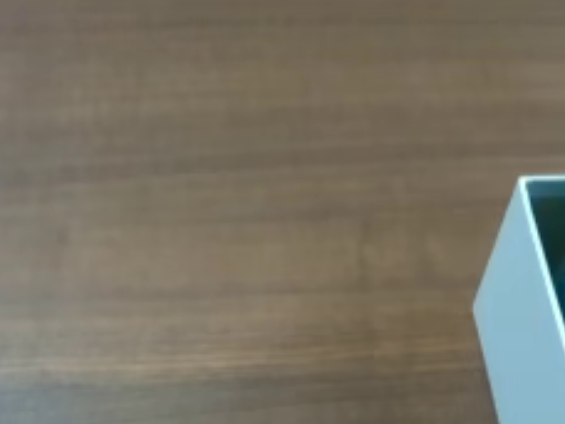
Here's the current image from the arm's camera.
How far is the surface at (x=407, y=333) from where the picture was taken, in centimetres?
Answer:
41 centimetres.
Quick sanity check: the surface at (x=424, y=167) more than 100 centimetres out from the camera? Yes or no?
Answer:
No.
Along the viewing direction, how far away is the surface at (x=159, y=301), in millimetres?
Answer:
It's roughly 425 millimetres from the lens.
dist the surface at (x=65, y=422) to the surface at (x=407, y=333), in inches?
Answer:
Roughly 7 inches in a straight line.
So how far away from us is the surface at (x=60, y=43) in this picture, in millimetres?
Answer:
Depth: 565 millimetres.
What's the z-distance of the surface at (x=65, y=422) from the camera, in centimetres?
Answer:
Depth: 38 centimetres.
